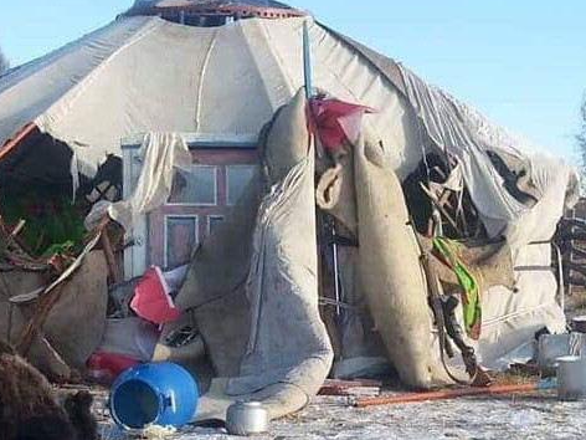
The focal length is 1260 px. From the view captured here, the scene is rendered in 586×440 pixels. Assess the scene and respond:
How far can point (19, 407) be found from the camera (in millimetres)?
4368

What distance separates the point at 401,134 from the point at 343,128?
4.36 feet

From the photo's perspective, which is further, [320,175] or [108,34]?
[108,34]

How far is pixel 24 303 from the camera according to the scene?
7.51 m

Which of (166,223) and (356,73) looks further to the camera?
(356,73)

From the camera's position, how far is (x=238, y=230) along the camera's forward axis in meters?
7.47

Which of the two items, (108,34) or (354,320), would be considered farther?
(108,34)

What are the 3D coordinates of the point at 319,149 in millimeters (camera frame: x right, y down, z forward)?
(160, -422, 7672)

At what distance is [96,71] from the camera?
8934 millimetres

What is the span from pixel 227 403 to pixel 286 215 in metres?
1.34

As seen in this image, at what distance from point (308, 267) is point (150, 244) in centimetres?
120

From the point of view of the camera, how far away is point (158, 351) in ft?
23.4

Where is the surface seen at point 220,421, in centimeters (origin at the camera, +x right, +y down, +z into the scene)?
(-34, 94, 578)

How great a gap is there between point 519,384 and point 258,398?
188 cm

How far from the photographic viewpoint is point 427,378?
23.0ft

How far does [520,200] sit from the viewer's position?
29.2 feet

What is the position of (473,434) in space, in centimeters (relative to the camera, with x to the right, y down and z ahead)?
(81, 96, 562)

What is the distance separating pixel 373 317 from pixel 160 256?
1.40 m

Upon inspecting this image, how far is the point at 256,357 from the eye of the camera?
6.84m

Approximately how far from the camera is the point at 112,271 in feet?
24.9

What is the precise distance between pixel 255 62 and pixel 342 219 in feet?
6.85
